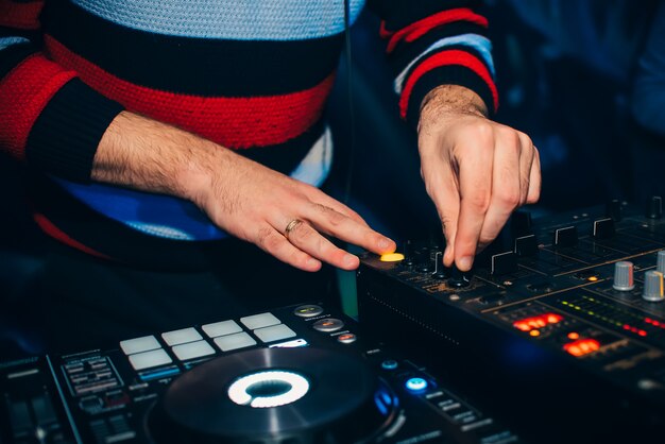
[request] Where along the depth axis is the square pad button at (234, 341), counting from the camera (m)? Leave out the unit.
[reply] 0.760
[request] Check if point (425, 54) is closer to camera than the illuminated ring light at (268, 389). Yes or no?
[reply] No.
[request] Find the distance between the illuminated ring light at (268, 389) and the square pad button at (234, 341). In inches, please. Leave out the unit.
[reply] 3.2
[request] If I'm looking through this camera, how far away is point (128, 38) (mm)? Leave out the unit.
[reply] 918
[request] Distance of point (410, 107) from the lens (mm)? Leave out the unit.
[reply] 1020
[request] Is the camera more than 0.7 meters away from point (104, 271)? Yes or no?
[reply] Yes.
